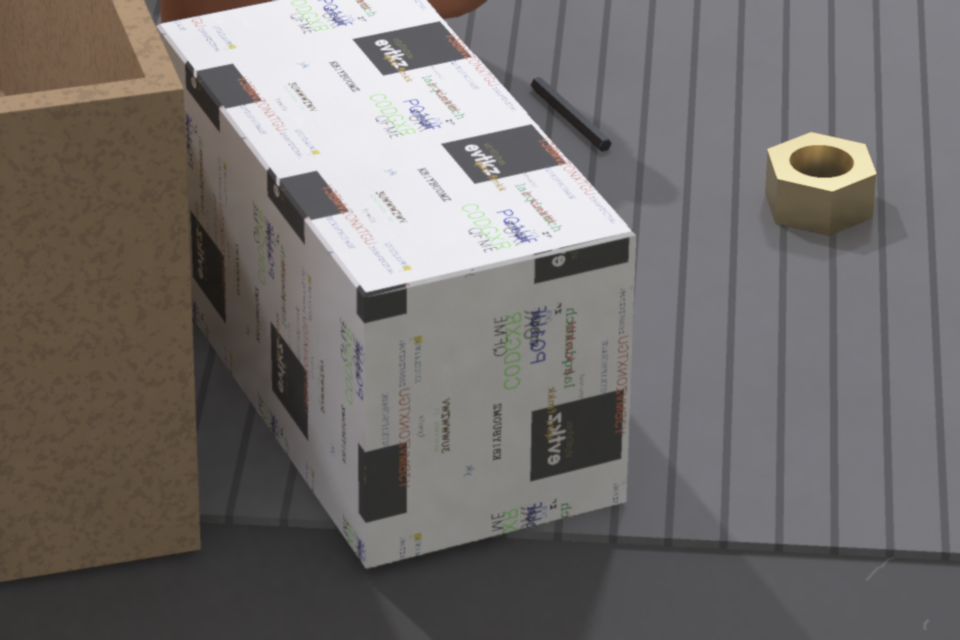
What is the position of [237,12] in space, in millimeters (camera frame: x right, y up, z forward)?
(-58, 74, 938)

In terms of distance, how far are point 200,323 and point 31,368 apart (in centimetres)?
11.6

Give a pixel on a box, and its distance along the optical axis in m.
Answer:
[403,273], 0.841 m

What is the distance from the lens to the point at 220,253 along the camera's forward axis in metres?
0.93

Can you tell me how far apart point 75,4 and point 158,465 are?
0.11 metres

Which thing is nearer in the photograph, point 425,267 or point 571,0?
point 425,267

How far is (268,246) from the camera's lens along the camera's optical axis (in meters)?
0.89

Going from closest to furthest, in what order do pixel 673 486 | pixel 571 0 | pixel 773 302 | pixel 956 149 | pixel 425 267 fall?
pixel 425 267 < pixel 673 486 < pixel 773 302 < pixel 956 149 < pixel 571 0

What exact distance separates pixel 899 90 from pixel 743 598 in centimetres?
23.2

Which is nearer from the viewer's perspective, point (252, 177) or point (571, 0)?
point (252, 177)

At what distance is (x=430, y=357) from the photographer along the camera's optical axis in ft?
2.79

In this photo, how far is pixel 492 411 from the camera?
2.840ft

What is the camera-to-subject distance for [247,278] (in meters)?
0.91

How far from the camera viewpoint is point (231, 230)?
0.91 meters

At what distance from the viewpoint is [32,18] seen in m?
0.97

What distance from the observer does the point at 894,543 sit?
2.905ft

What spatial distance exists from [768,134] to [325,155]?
7.57 inches

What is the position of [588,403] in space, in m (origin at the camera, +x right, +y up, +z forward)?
(0.024, -0.019, 0.876)

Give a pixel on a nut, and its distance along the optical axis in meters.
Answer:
(820, 183), 0.991 meters
